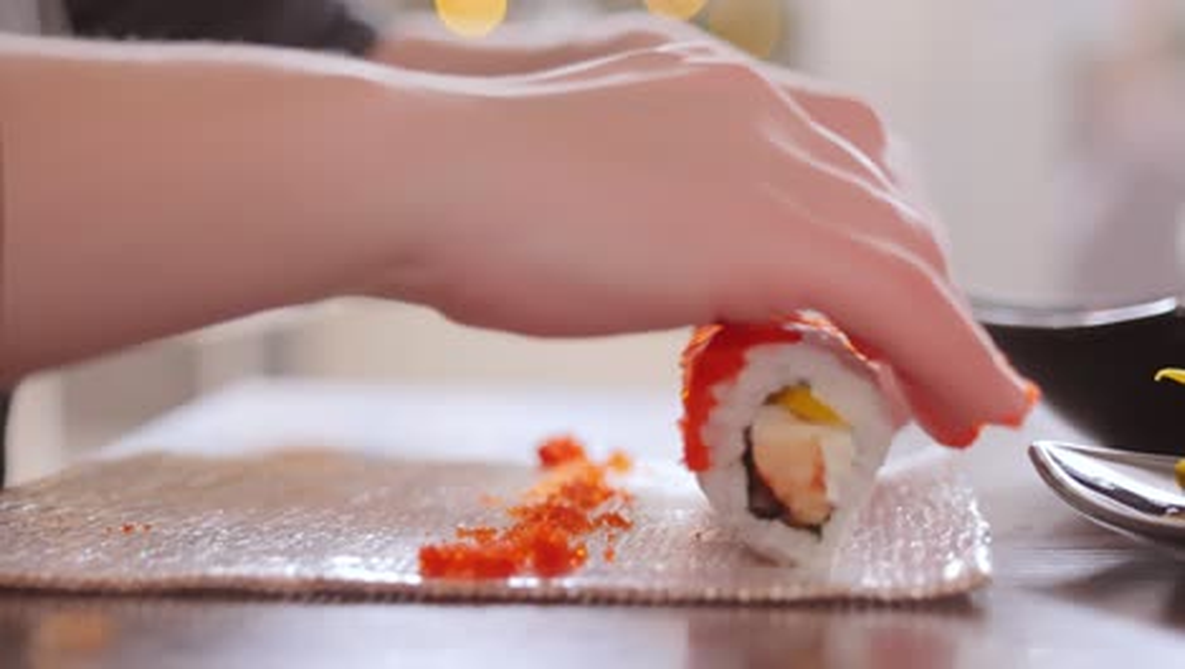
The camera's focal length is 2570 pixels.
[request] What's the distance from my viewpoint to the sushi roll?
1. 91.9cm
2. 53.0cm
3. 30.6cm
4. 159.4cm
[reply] 2
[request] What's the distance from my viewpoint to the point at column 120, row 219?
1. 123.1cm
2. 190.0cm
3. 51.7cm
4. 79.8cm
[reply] 3
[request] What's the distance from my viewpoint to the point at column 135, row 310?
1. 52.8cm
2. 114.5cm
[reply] 1
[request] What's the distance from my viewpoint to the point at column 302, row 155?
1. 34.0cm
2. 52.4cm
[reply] 2
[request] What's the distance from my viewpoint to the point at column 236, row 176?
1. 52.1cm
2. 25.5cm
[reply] 1
